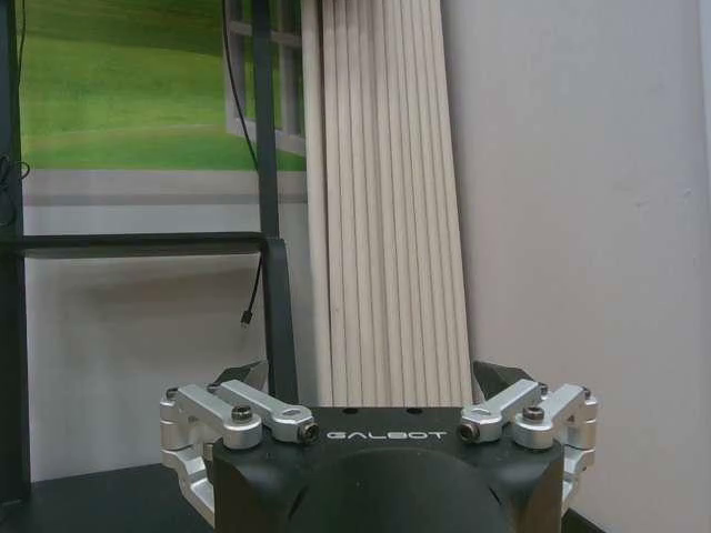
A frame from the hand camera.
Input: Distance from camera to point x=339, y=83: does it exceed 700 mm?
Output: yep
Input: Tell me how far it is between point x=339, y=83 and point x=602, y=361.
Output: 78.4 cm
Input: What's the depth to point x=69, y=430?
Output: 97.6 cm
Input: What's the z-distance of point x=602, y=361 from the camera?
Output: 70.5 cm
